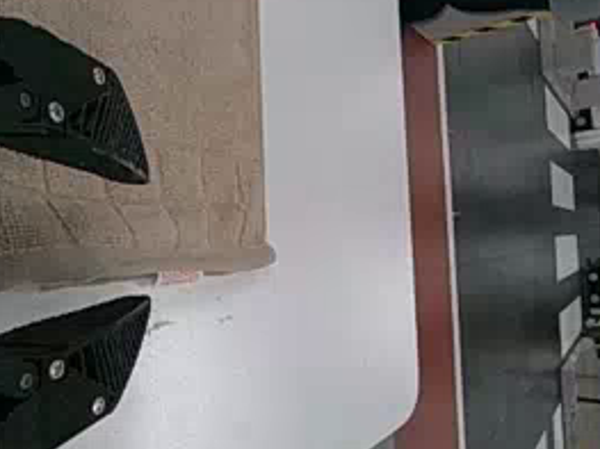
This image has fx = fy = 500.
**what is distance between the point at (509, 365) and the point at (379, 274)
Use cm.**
I'd say 395.9 centimetres.

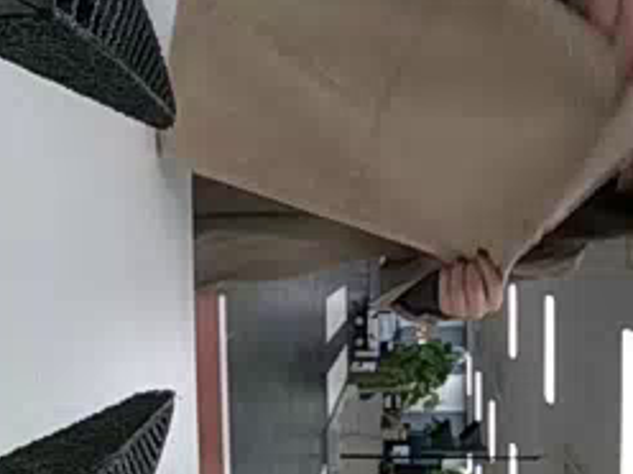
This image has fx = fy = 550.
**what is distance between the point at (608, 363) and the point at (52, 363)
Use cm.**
I'd say 469.4 centimetres.

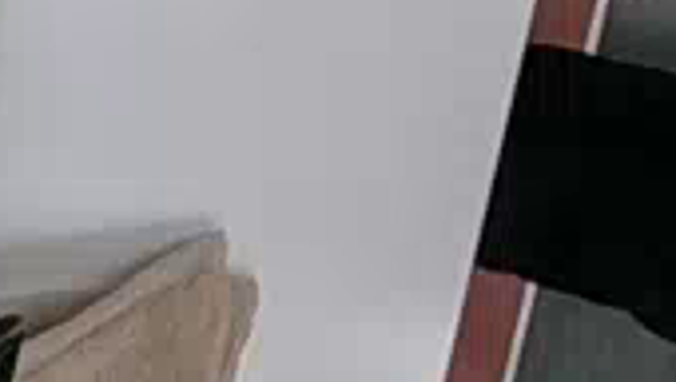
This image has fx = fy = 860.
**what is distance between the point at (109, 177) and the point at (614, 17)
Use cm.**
I'd say 305.8 centimetres.

